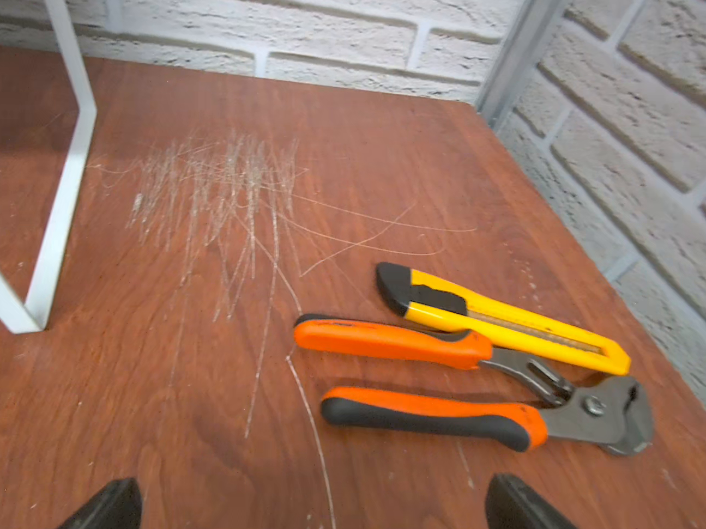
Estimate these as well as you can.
| side offset from the fingertips to the pliers @ (603, 413) | Right: 155 mm. |
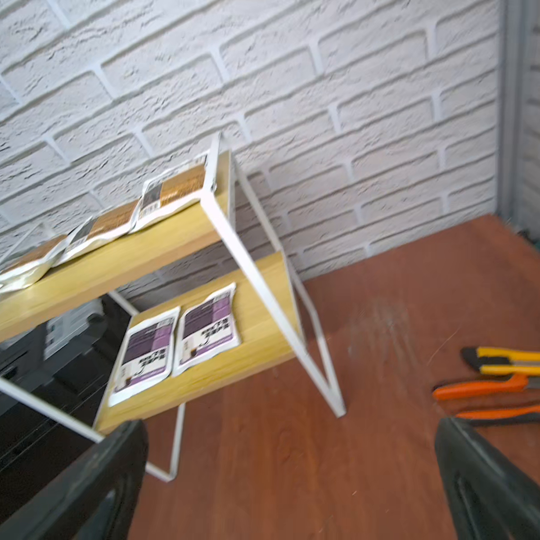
| side offset from the fingertips to the yellow cutter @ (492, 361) | Right: 270 mm. |
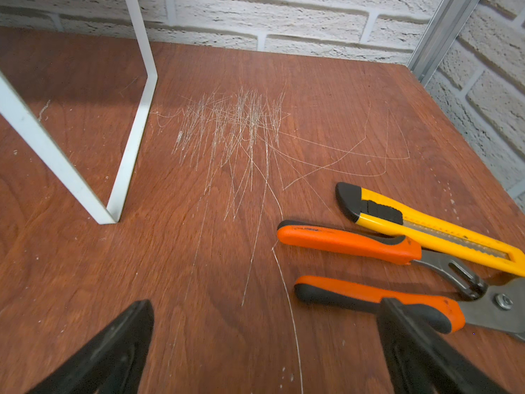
| side offset from the fingertips to the pliers | Right: 169 mm. |
